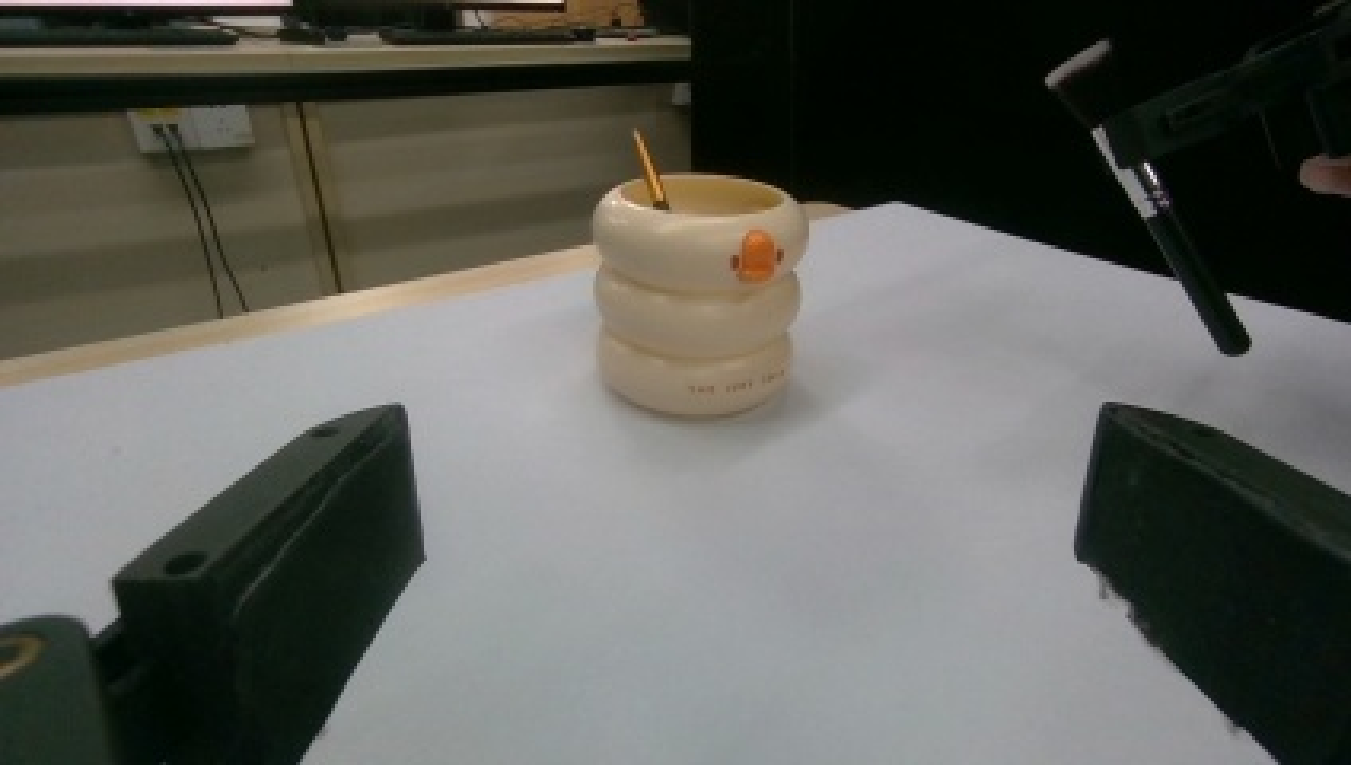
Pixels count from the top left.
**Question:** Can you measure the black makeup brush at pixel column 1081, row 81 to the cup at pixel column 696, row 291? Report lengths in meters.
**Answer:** The vector from the black makeup brush at pixel column 1081, row 81 to the cup at pixel column 696, row 291 has a length of 0.187 metres.

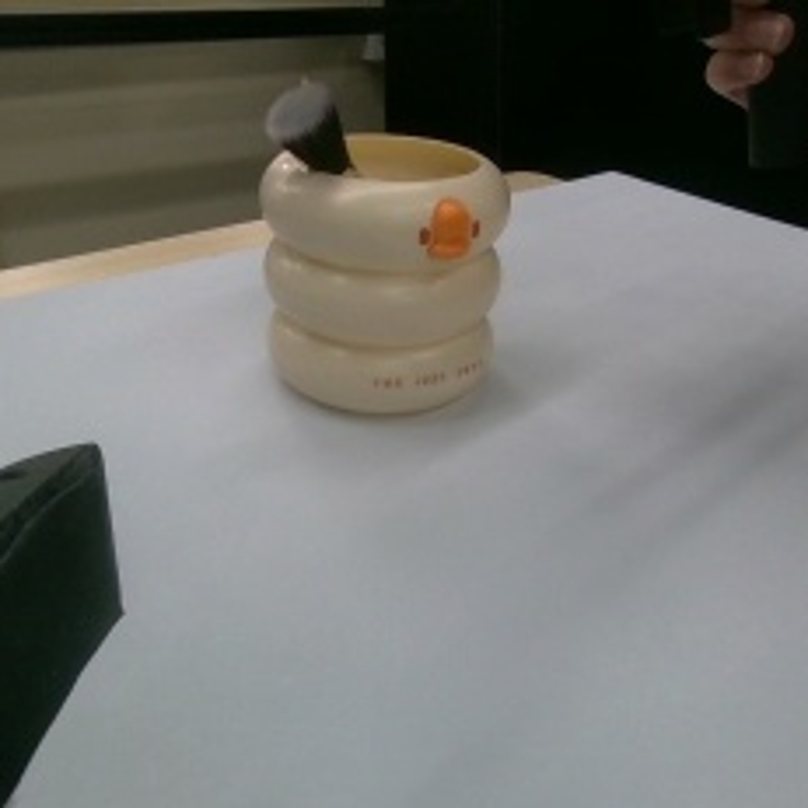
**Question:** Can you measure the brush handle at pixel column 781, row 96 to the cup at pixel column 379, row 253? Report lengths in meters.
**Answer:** The vector from the brush handle at pixel column 781, row 96 to the cup at pixel column 379, row 253 has a length of 0.166 metres.

